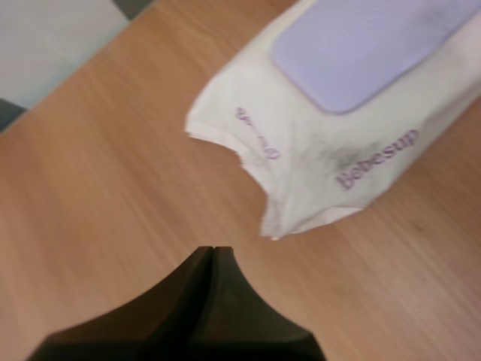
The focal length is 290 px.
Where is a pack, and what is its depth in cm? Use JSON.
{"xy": [331, 150], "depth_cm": 16.0}
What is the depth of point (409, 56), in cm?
14.9
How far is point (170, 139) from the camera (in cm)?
26.1
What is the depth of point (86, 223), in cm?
26.6
